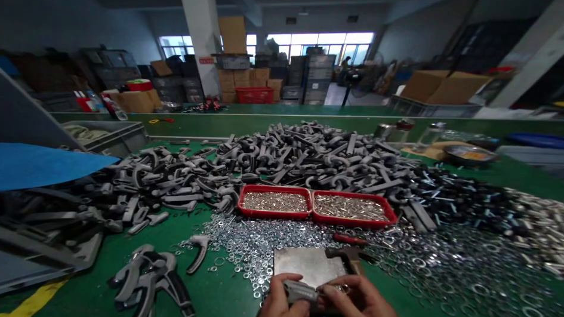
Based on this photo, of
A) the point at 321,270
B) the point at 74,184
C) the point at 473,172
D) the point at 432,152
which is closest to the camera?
the point at 321,270

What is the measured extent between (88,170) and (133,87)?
1.564 metres

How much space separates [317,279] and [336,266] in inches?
2.31

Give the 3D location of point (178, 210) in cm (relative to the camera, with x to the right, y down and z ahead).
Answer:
(-31.3, 20.7, 50.6)

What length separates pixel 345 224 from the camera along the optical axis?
1.581 ft

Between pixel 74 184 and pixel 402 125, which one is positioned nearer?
pixel 74 184

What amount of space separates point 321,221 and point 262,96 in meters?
3.783

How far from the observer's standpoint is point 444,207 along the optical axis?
0.559 m

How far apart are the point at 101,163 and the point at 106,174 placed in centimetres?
10.7

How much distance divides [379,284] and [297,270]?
17.1cm

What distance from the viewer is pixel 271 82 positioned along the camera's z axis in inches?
167.11

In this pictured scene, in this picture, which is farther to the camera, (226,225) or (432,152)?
(432,152)

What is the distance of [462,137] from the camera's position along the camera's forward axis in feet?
3.812

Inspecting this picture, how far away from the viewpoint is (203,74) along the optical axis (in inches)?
168.34

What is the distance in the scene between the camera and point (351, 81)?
2560 mm

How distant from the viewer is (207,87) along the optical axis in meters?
4.487

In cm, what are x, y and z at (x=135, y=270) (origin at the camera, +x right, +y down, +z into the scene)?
(-28.4, 28.7, 29.3)

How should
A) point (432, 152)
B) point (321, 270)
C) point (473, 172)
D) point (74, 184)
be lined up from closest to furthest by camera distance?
point (321, 270), point (74, 184), point (473, 172), point (432, 152)

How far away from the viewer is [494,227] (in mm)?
523

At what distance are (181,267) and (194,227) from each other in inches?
4.94

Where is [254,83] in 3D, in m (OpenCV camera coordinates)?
(-0.567, -1.928, 3.953)

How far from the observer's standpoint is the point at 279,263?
363 mm
